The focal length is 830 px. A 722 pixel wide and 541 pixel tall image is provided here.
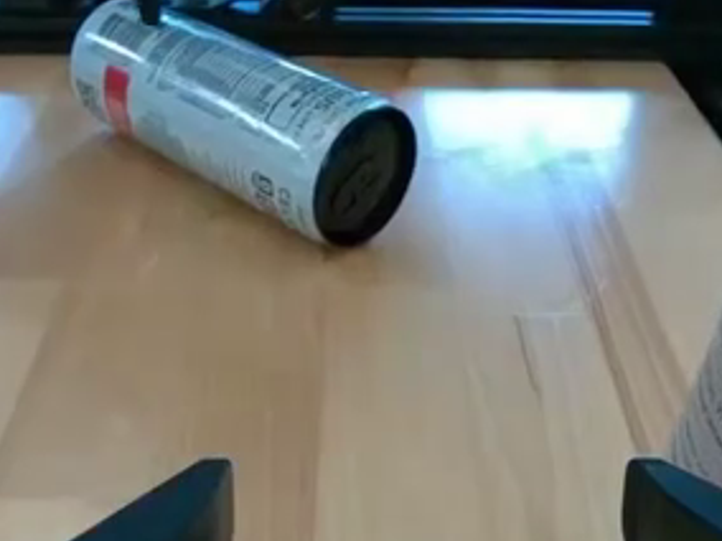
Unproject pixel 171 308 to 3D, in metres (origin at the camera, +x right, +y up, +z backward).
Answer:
(-0.066, -0.014, -0.287)

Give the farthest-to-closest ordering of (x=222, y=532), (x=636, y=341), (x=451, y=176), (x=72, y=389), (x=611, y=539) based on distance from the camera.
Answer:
1. (x=451, y=176)
2. (x=636, y=341)
3. (x=72, y=389)
4. (x=611, y=539)
5. (x=222, y=532)

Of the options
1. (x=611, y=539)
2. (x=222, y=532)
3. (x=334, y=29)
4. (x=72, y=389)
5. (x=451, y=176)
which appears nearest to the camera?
(x=222, y=532)

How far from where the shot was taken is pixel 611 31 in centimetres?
46.5

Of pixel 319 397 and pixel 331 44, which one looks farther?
pixel 331 44

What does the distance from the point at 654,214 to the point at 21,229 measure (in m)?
0.255

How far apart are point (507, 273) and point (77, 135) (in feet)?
0.692

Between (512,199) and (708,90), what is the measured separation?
0.160 m

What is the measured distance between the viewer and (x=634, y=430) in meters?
0.246

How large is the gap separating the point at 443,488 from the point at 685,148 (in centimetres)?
23.9

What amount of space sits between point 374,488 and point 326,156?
11.7cm

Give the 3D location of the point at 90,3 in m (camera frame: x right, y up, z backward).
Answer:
(-0.148, 0.144, -0.459)

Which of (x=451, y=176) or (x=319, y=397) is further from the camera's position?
(x=451, y=176)

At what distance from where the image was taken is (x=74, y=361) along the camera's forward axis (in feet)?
0.864

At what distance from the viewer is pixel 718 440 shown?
0.112 meters

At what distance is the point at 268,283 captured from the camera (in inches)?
11.82

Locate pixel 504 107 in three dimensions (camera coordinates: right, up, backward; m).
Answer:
(0.071, 0.080, -0.419)

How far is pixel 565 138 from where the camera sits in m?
0.396

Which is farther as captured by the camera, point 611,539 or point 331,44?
point 331,44

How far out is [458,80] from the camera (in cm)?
44.6

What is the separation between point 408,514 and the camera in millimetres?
219

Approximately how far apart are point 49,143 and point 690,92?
0.329 m

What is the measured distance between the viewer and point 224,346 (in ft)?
0.890
